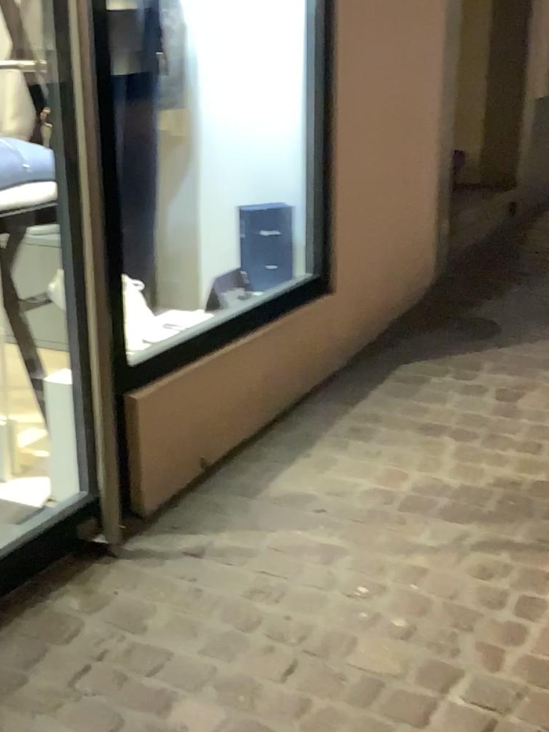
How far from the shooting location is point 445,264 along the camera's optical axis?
4.76 metres

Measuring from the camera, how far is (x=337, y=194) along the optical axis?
11.8 feet

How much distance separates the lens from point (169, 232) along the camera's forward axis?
410cm

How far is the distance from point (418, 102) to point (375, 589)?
2.26 m

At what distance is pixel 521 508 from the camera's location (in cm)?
279

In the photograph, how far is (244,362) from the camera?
3177 millimetres

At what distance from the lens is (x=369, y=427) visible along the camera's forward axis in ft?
10.7

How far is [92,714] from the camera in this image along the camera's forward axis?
2.01m

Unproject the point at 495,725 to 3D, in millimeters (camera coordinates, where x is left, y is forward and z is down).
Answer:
(-387, 2009, 632)

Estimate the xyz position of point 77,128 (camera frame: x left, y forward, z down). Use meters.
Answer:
(0.41, 2.41, -0.50)

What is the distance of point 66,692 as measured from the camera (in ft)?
6.78

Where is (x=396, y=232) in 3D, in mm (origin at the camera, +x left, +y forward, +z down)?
(-434, 4104, -475)

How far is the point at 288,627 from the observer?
2.30m

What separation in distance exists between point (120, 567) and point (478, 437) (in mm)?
1150
